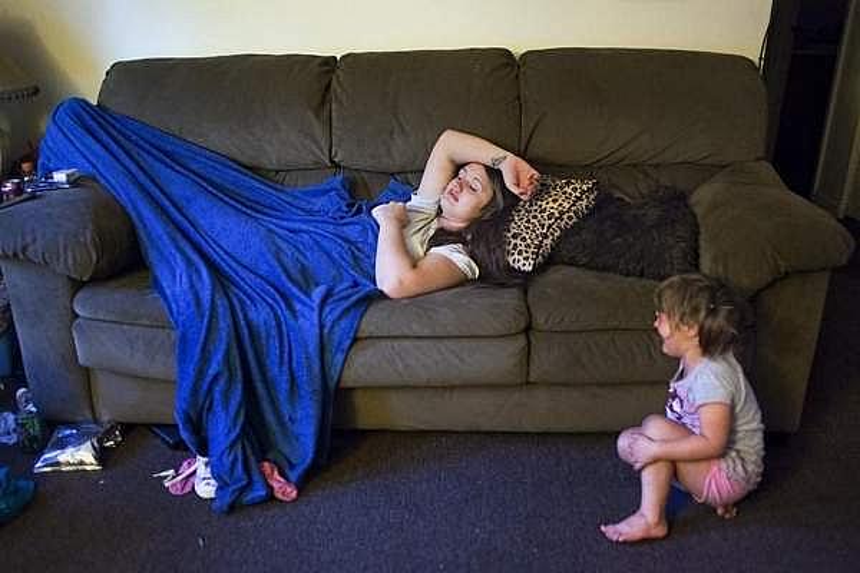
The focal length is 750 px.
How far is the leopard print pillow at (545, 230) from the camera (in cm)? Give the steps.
Opposite edges: (590, 177), (510, 267)
Real span ~ 33.0 cm
Apparent span = sqrt((590 - 510)**2 + (267 - 177)**2) = 120 px
Distance from the camera = focal length * real span / apparent span = 750 * 33.0 / 120 = 206.2 cm
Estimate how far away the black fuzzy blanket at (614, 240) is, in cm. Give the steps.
Opposite edges: (548, 257), (698, 257)
Real span ~ 39.9 cm
Apparent span = 698 - 548 = 150 px
Distance from the camera = focal length * real span / apparent span = 750 * 39.9 / 150 = 199.5 cm
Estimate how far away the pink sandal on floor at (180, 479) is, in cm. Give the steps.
Opposite edges: (165, 488), (196, 458)
Real span ~ 10.7 cm
Apparent span = sqrt((196 - 165)**2 + (488 - 458)**2) = 43 px
Distance from the camera = focal length * real span / apparent span = 750 * 10.7 / 43 = 186.6 cm
